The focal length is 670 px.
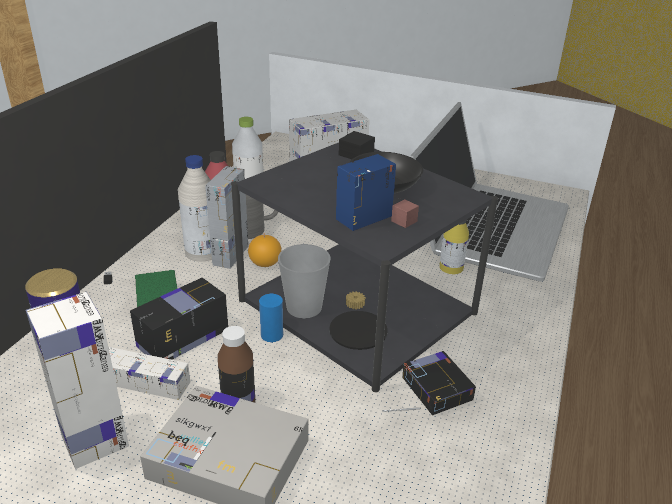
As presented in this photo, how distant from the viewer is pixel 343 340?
109.9 cm

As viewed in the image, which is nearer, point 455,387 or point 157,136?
point 455,387

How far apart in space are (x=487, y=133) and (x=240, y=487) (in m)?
1.110

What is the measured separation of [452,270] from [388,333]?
0.237m

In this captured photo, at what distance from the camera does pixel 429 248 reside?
53.88 inches

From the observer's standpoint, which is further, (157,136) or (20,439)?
(157,136)

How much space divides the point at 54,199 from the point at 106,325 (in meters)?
0.358

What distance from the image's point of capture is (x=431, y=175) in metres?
1.123

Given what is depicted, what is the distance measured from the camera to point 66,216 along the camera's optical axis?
1399mm

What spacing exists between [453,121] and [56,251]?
880 millimetres

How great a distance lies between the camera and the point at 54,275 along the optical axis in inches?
42.10

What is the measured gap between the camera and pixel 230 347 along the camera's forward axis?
923 mm

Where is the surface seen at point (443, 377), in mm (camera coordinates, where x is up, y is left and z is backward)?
(-190, -163, -1008)

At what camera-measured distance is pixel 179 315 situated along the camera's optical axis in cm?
104.7

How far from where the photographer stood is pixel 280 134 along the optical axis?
1837 mm

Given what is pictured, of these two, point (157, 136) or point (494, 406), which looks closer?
point (494, 406)

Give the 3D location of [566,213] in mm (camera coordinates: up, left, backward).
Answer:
(87, -521, -1492)

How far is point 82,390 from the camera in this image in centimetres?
83.9

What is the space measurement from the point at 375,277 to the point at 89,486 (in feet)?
1.984

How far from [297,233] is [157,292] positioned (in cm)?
35.3

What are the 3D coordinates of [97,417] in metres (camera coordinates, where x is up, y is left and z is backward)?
(-0.212, 0.305, -0.872)
